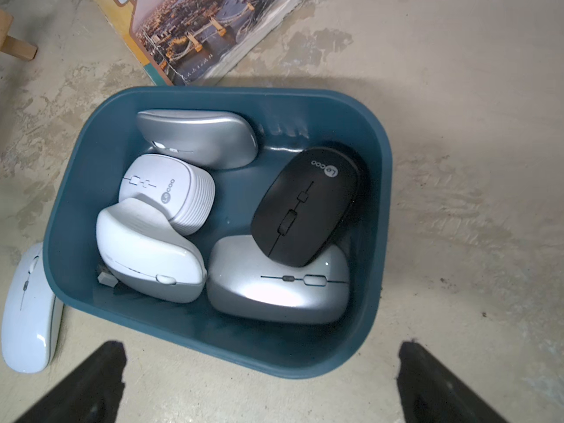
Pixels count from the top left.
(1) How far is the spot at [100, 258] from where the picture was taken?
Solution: 25.4 centimeters.
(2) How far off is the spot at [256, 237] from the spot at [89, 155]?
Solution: 16.6 centimeters.
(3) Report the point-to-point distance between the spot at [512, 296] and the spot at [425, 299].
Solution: 5.2 centimeters.
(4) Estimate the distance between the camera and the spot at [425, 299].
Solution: 21.9 centimeters.
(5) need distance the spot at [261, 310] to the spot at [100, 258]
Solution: 15.3 centimeters.
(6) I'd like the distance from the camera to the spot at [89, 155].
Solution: 24.4 centimeters.
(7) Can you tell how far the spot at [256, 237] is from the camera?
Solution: 21.1 centimeters.
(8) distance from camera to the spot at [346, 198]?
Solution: 20.7 centimeters.
